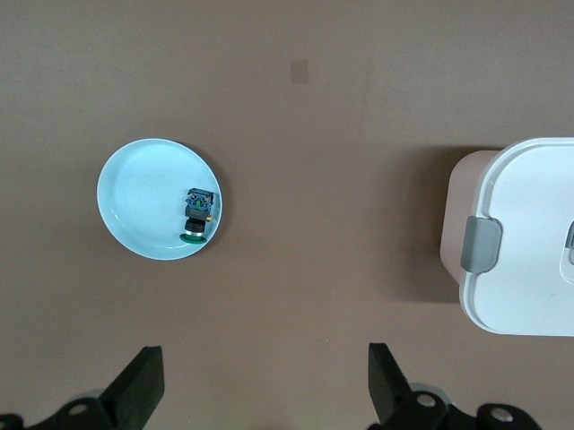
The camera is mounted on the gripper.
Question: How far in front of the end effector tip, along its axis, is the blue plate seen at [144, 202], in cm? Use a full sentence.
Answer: Depth-wise, along the approach, the blue plate seen at [144, 202] lies in front of the fingers by 37.4 cm.

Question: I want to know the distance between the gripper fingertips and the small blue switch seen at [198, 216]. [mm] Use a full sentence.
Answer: The Euclidean distance from the gripper fingertips to the small blue switch seen at [198, 216] is 373 mm.

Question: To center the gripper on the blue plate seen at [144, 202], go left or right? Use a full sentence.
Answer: The lateral correction needed for the blue plate seen at [144, 202] is to the left.

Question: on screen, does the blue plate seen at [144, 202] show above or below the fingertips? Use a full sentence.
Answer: The blue plate seen at [144, 202] appears above the fingertips in the picture.

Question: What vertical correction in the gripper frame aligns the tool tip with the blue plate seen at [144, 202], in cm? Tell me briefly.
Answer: Move the gripper 5.6 cm up.

